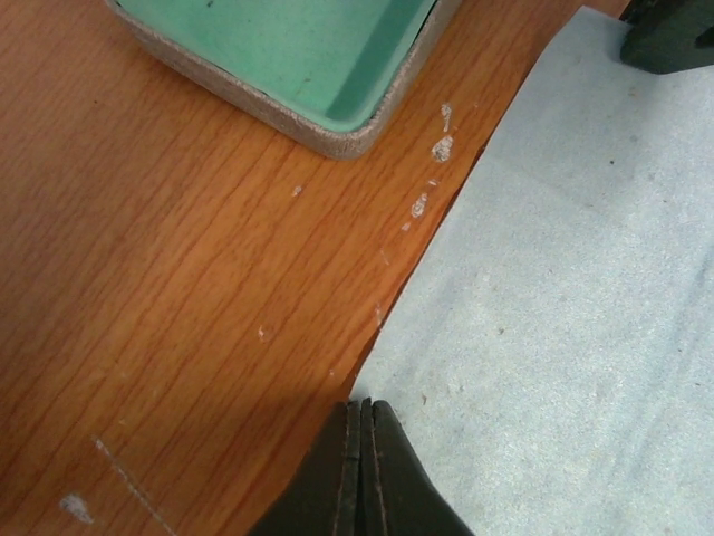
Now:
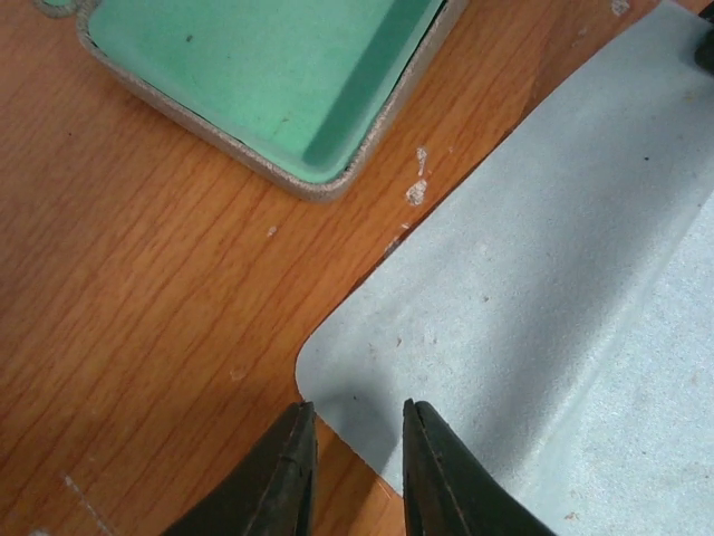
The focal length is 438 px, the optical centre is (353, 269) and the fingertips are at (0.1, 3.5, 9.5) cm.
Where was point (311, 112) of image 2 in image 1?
[333, 71]
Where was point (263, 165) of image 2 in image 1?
[288, 116]
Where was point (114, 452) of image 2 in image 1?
[144, 415]
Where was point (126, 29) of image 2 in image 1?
out of view
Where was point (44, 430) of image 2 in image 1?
[74, 393]
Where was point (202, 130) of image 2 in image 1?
[226, 84]
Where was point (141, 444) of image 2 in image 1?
[170, 407]
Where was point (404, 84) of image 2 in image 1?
[428, 31]
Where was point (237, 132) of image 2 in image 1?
[260, 86]
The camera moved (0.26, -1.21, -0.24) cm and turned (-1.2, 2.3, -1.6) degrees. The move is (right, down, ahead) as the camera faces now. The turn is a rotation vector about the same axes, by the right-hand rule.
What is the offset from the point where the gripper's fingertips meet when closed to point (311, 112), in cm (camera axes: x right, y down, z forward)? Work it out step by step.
Same point in image 1: (333, 71)
Lens distortion: small
With the camera's turn undone = (333, 71) rotated by (1.2, -2.3, 1.6) degrees = (321, 59)
Parallax in y = 59 - 112 = -53 px
Pixels from centre = 59 - 269 = -210 px
Depth = (focal length * move down - pixels from centre * move ahead) / parallax = (438 * (-1.21) - (-210) * (-0.24)) / (-53) = (-529.98 - 50.4) / (-53) = -580.38 / (-53) = 11.0 cm
Right of the camera = (x - centre x) * depth / focal length = (311 - 353) * 11.0 / 438 = -1.1 cm
Down from the camera = (y - centre y) * depth / focal length = (112 - 269) * 11.0 / 438 = -3.9 cm
From the fingertips = (right, down, depth) - fingertips = (-1.1, -3.9, 11.0) - (0.1, 3.5, 9.5) = (-1.2, -7.4, 1.5) cm
Between the fingers? no
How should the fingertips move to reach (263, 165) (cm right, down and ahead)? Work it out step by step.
Same point in image 1: (288, 116)
Lens distortion: small
With the camera's turn undone = (288, 116) rotated by (1.2, -2.3, 1.6) degrees = (274, 103)
Parallax in y = 103 - 165 = -62 px
Pixels from centre = 103 - 269 = -166 px
Depth = (focal length * move down - pixels from centre * move ahead) / parallax = (438 * (-1.21) - (-166) * (-0.24)) / (-62) = (-529.98 - 39.84) / (-62) = -569.82 / (-62) = 9.2 cm
Right of the camera = (x - centre x) * depth / focal length = (263 - 353) * 9.2 / 438 = -1.9 cm
Down from the camera = (y - centre y) * depth / focal length = (165 - 269) * 9.2 / 438 = -2.2 cm
From the fingertips = (right, down, depth) - fingertips = (-1.9, -2.2, 9.2) - (0.1, 3.5, 9.5) = (-2.0, -5.7, -0.3) cm
Between the fingers? no
